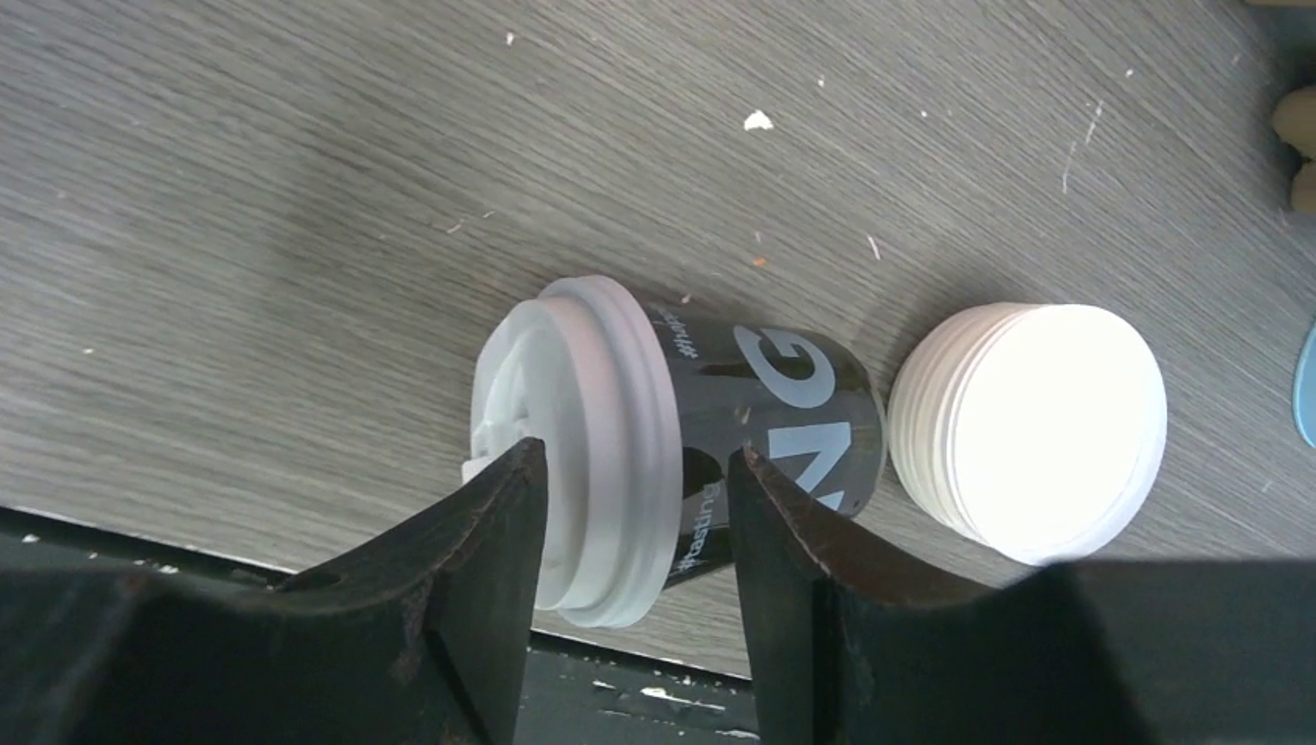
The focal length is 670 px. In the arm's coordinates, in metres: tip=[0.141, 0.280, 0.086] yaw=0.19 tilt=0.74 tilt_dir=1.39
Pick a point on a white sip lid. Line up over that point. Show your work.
White sip lid: at (573, 381)
Going straight down, the gripper lands at: (636, 462)
Offset right in the image ≈ -0.013 m
Offset up in the image ≈ 0.019 m
Image right, in the arm's axes = (cos(yaw), sin(yaw)) = (cos(0.19), sin(0.19)) = (0.982, 0.189)
Image up, in the arm's axes = (-sin(yaw), cos(yaw)) = (-0.189, 0.982)
Move = offset right * image right + offset up * image up = -0.013 * (0.982, 0.189) + 0.019 * (-0.189, 0.982) = (-0.016, 0.016) m
New position = tip + move = (0.141, 0.280) + (-0.016, 0.016) = (0.125, 0.296) m
Length of the move = sqrt((-0.016)^2 + 0.016^2) = 0.023 m
Lined up already (within 0.02 m)? 0.023 >= 0.02, so no
